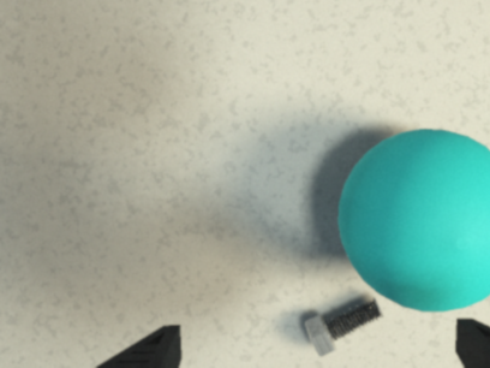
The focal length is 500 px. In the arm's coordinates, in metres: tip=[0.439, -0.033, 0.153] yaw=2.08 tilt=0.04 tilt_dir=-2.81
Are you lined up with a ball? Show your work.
Ball: pixel (432, 220)
Where the gripper would land: (301, 243)
Offset right in the picture ~ 0.037 m
Offset up in the picture ~ 0.026 m
Picture right, in the arm's axes = (cos(yaw), sin(yaw)) = (cos(2.08), sin(2.08)) = (-0.487, 0.873)
Picture up, in the arm's axes = (-sin(yaw), cos(yaw)) = (-0.873, -0.487)
Move = offset right * picture right + offset up * picture up = 0.037 * (-0.487, 0.873) + 0.026 * (-0.873, -0.487) = (-0.041, 0.020) m
New position = tip + move = (0.439, -0.033) + (-0.041, 0.020) = (0.398, -0.013) m
Distance to move = sqrt((-0.041)**2 + 0.020**2) = 0.046 m
Lined up (within 0.02 m)? 0.046 >= 0.02, so no
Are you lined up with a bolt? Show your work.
Bolt: pixel (340, 326)
Where the gripper would land: (301, 243)
Offset right in the picture ~ 0.016 m
Offset up in the picture ~ -0.033 m
Picture right, in the arm's axes = (cos(yaw), sin(yaw)) = (cos(2.08), sin(2.08)) = (-0.487, 0.873)
Picture up, in the arm's axes = (-sin(yaw), cos(yaw)) = (-0.873, -0.487)
Move = offset right * picture right + offset up * picture up = 0.016 * (-0.487, 0.873) + (-0.033) * (-0.873, -0.487) = (0.021, 0.030) m
New position = tip + move = (0.439, -0.033) + (0.021, 0.030) = (0.460, -0.003) m
Distance to move = sqrt(0.021**2 + 0.030**2) = 0.037 m
Lined up (within 0.02 m)? 0.037 >= 0.02, so no
